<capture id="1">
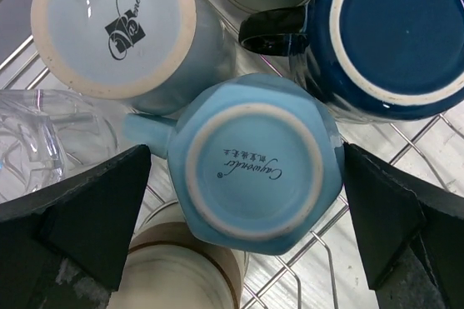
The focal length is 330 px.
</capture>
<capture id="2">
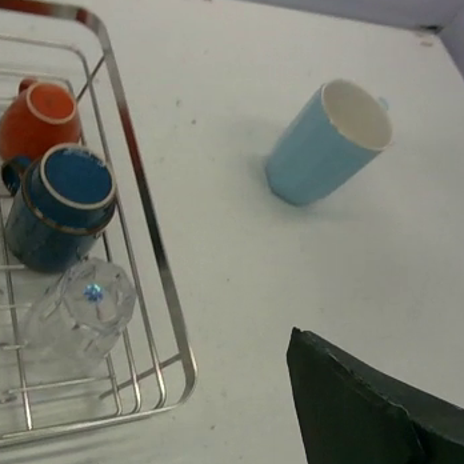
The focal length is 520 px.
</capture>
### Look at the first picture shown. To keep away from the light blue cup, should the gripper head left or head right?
right

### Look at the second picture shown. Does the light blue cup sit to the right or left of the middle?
right

